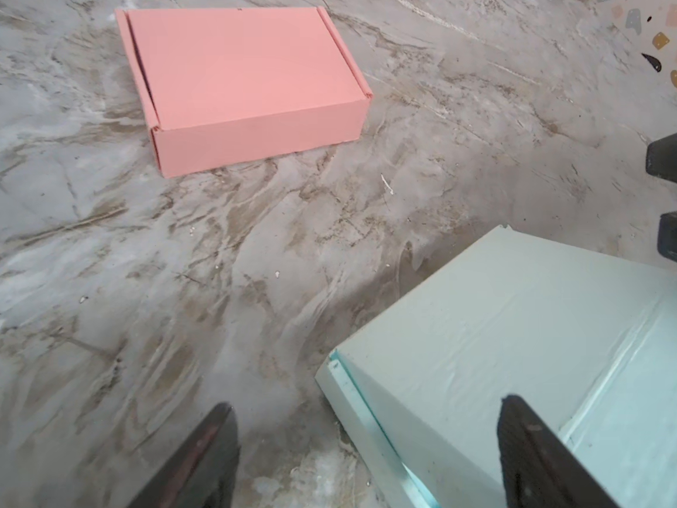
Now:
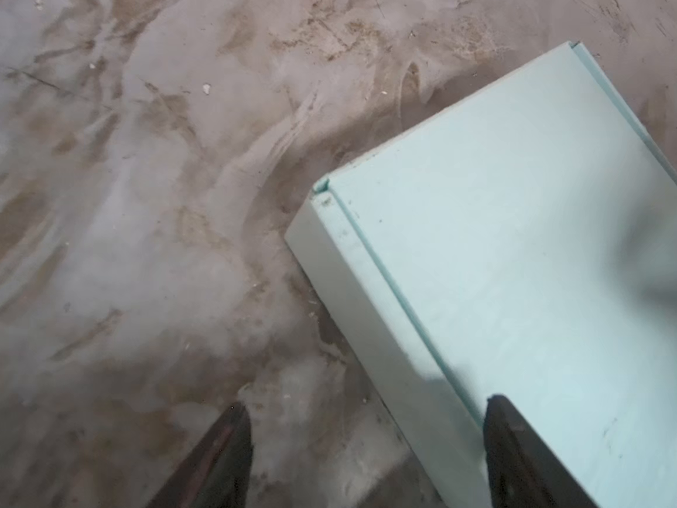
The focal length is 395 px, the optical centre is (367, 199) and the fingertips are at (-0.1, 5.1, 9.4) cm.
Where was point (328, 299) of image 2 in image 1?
[341, 418]
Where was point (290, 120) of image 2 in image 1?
[326, 290]
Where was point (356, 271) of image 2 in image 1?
[353, 406]
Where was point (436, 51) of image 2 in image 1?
[425, 230]
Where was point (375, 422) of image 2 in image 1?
[374, 499]
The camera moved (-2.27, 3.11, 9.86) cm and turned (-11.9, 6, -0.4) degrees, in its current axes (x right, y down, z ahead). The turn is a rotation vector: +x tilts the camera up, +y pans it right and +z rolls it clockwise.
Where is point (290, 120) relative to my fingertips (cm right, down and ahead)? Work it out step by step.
Match in image 1: (326, 290)
Lens distortion: small, but non-square pixels can throw off triangulation
Depth by eye ≈ 15.8 cm
Right of the camera ≈ -3.1 cm
Down from the camera ≈ -3.0 cm
From the fingertips = (right, down, depth) − fingertips = (-3.1, -3.0, 15.8) − (-0.1, 5.1, 9.4) = (-3.0, -8.1, 6.4) cm
Between the fingers? no
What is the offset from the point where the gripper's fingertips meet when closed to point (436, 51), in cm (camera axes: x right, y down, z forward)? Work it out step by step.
Match in image 1: (425, 230)
Lens distortion: small, but non-square pixels can throw off triangulation
Depth by eye ≈ 20.4 cm
Right of the camera ≈ 3.6 cm
Down from the camera ≈ -7.2 cm
From the fingertips = (right, down, depth) − fingertips = (3.6, -7.2, 20.4) − (-0.1, 5.1, 9.4) = (3.7, -12.3, 11.0) cm
Between the fingers? no
